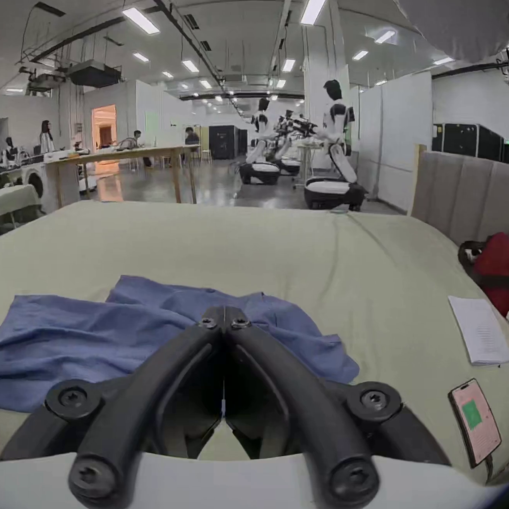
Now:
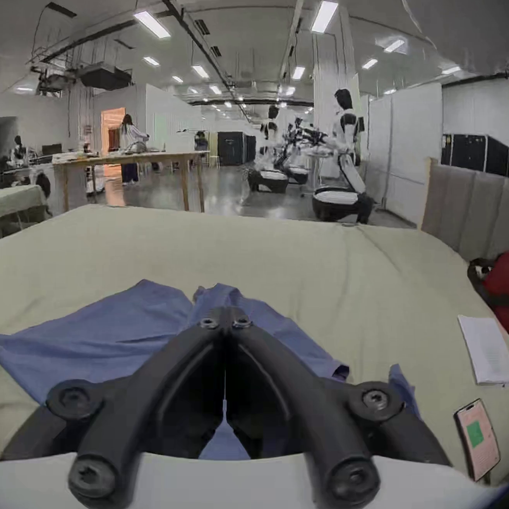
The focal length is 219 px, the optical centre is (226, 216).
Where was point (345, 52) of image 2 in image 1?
[335, 43]
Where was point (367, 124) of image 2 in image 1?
[358, 114]
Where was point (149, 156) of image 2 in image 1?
[140, 152]
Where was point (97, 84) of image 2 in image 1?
[87, 82]
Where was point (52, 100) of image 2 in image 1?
[42, 99]
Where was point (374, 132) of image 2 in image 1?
[365, 123]
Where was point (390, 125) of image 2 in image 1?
[380, 116]
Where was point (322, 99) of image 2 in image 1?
[313, 90]
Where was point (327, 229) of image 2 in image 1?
[318, 217]
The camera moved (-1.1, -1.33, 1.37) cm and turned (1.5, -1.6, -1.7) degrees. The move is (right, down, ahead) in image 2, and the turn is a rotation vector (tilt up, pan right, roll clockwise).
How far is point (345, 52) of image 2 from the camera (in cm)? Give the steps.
Same point in image 1: (335, 43)
Lens distortion: too large to triangulate
Depth by eye ≈ 414.8 cm
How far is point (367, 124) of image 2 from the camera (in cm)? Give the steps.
Same point in image 1: (358, 114)
Lens distortion: too large to triangulate
Depth by eye ≈ 309.7 cm
